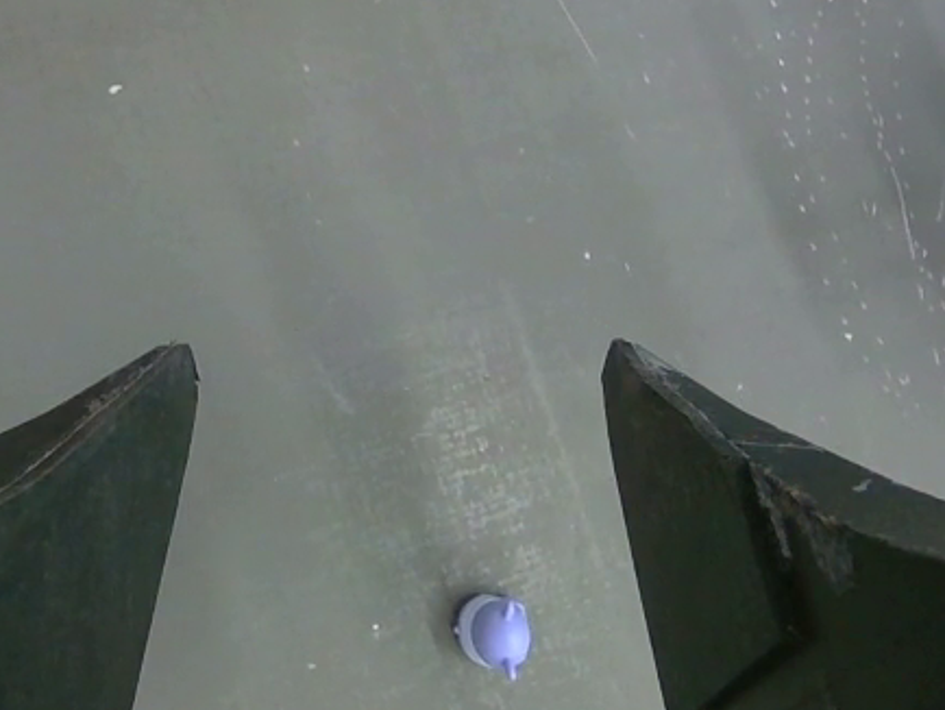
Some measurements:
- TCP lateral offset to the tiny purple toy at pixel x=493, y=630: 1in right.
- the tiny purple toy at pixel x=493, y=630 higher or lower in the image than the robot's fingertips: Lower.
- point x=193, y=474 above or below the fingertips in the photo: Below.
